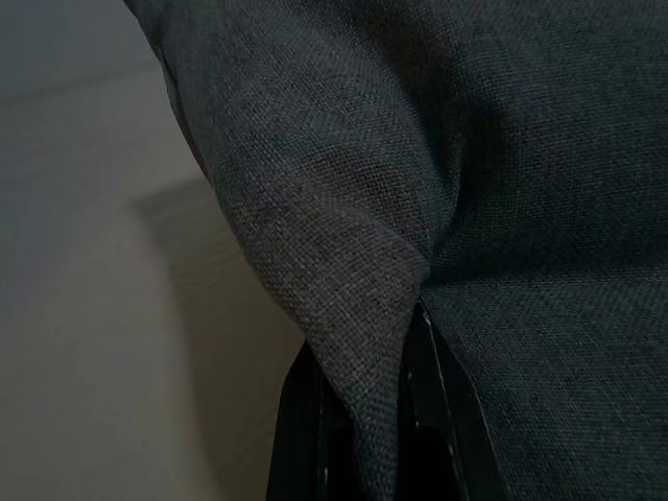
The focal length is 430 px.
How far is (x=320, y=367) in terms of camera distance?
2.66 inches

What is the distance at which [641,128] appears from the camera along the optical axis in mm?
80

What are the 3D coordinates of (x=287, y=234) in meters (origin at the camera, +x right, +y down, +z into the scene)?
(-0.009, -0.002, 0.075)

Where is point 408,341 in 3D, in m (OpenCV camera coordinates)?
(0.013, 0.016, 0.074)

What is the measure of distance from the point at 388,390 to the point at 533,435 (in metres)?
0.03

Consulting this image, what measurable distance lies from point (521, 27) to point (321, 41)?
41 mm

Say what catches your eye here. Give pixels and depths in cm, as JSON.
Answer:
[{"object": "grey fabric", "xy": [469, 156], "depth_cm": 8.9}]

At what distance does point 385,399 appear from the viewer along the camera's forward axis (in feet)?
0.21

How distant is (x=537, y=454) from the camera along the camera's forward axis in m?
0.07

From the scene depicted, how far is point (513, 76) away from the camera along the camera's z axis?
8.2 centimetres

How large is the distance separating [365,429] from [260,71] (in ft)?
0.24

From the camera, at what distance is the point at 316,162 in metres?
0.08

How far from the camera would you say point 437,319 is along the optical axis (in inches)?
3.69

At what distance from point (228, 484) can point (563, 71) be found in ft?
0.68

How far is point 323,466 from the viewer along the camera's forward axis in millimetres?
56
